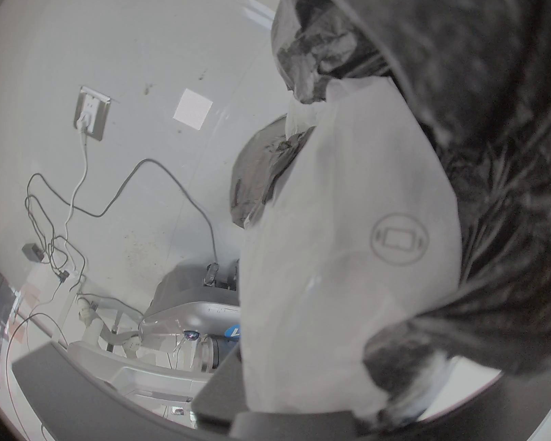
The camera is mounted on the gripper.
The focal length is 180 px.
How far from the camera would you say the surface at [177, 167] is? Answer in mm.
approx. 407 mm
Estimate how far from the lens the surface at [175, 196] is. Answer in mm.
approx. 457 mm
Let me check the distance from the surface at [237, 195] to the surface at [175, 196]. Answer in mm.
approx. 310 mm
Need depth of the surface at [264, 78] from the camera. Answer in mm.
approx. 308 mm
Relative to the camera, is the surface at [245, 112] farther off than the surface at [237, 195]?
yes
